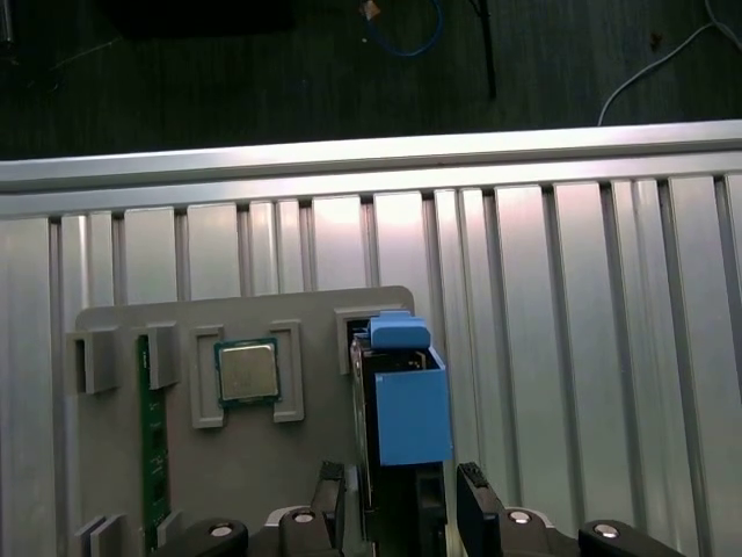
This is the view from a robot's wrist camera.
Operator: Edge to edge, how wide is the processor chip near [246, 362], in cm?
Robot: Approx. 3.5 cm.
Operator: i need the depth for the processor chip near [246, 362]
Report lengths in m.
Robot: Approx. 0.262 m.
